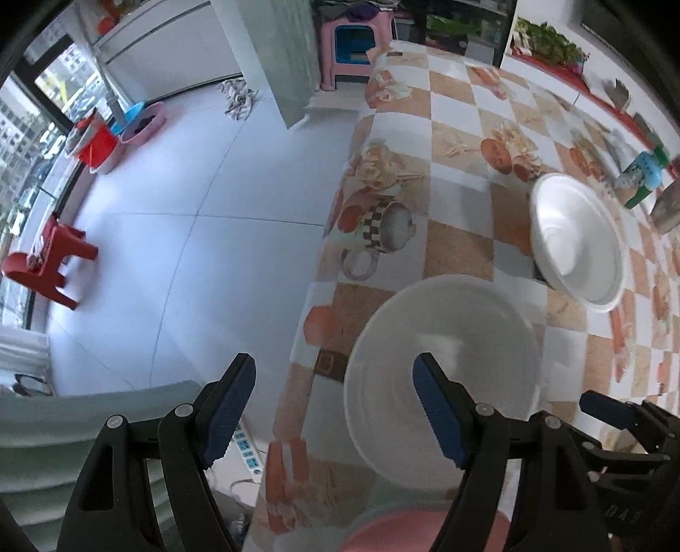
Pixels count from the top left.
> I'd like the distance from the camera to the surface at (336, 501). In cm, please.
17.2 centimetres
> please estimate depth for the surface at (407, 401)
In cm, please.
17.1 centimetres
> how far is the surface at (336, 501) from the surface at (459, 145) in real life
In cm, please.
38.4 centimetres
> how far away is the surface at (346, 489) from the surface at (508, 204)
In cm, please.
31.6 centimetres
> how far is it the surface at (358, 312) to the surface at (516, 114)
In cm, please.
38.2 centimetres
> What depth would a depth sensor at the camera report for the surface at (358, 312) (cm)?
21.1 centimetres
